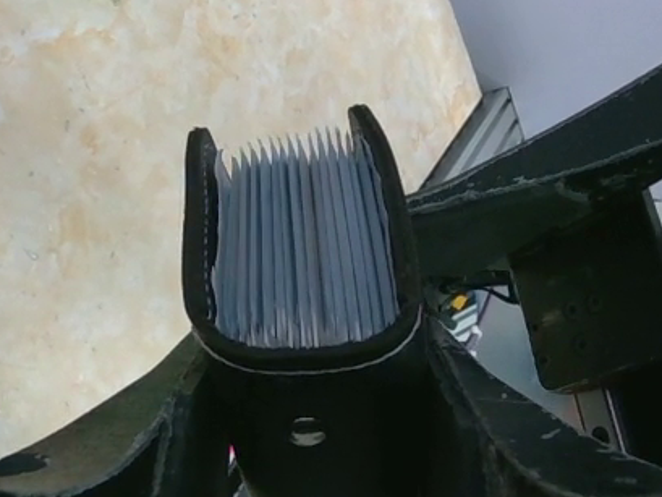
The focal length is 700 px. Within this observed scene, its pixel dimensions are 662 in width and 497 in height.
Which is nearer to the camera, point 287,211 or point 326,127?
point 287,211

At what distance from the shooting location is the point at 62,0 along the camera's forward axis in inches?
14.34

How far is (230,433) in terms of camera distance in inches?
4.49

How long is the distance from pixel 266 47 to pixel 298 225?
0.412 m

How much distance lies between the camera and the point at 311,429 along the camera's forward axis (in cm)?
11.1

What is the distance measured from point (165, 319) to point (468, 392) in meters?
0.325

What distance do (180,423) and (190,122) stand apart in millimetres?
363

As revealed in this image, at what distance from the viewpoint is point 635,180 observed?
0.164 m

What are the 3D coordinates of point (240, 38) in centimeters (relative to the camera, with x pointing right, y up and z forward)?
(-6.3, 14.5, 47.8)

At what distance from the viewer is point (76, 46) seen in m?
0.369

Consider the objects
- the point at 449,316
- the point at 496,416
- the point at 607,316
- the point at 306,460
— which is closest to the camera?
the point at 496,416

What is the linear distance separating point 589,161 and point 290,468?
9.6 cm

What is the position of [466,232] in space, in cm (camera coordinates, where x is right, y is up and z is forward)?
(3.4, 0.4, 17.7)

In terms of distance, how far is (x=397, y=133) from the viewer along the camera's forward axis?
646 mm

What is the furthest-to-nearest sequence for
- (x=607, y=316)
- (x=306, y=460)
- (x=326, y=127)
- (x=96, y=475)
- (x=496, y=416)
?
(x=326, y=127), (x=607, y=316), (x=306, y=460), (x=496, y=416), (x=96, y=475)

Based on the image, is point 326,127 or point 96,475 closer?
point 96,475

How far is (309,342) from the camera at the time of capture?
100 millimetres

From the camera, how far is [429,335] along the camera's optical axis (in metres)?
0.123

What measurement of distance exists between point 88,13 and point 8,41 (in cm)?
5.3

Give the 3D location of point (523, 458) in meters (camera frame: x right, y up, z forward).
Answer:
(0.020, -0.022, 0.075)

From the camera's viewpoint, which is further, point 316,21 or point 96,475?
point 316,21

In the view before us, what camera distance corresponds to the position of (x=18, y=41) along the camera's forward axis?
34.2 centimetres
